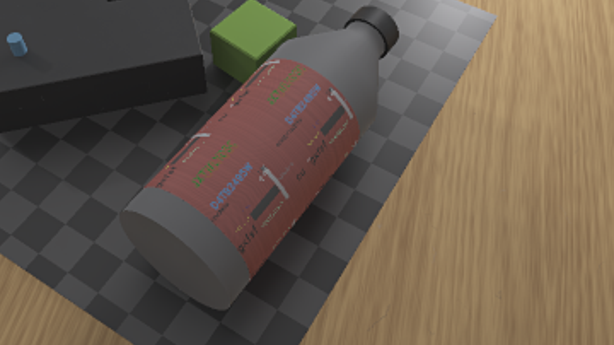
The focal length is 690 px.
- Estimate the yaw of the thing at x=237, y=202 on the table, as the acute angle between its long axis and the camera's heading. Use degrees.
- approx. 31°
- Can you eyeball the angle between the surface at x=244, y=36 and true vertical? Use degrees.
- approx. 90°
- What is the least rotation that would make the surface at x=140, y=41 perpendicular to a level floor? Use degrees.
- approx. 90°
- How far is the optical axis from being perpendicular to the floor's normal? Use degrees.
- approx. 57°
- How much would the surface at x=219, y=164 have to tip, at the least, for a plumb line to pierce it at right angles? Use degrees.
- approx. 1°
